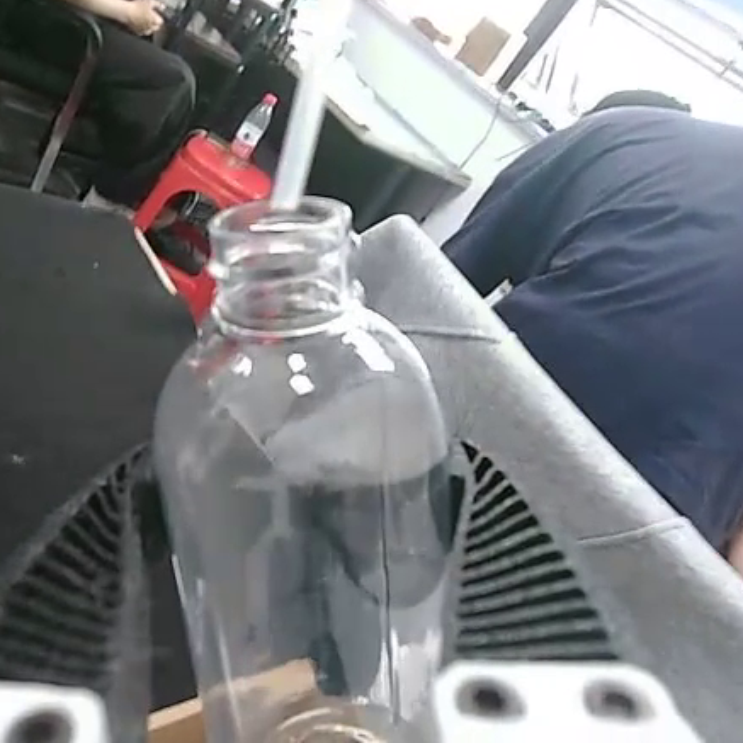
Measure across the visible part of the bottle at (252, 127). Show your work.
Physical size ≈ 13.9 cm
Endpoints: (236, 156), (272, 94)
Size in pixels = √((272 - 236)² + (156 - 94)²) = 72 px
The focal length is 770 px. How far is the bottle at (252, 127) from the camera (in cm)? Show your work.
Distance from the camera = focal length × physical size / size in pixels = 770 × 13.9 / 72 = 148.7 cm
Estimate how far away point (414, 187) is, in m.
2.454
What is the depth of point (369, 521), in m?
0.113
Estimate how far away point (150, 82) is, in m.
1.400
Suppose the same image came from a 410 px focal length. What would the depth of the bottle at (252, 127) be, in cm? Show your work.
Distance from the camera = focal length × physical size / size in pixels = 410 × 13.9 / 72 = 79.2 cm
